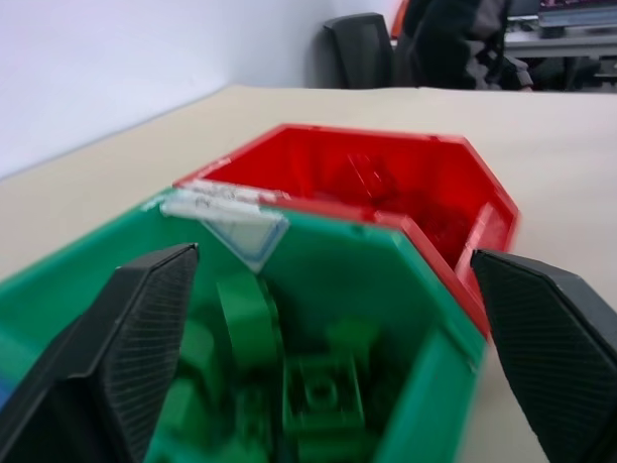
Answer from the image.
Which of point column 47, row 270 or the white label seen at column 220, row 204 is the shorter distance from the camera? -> Point column 47, row 270
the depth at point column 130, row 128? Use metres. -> 0.641 m
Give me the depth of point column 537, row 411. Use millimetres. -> 74 mm
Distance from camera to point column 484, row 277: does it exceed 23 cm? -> No
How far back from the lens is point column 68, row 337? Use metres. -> 0.061 m
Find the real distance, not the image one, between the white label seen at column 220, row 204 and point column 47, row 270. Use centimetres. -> 8.2 cm
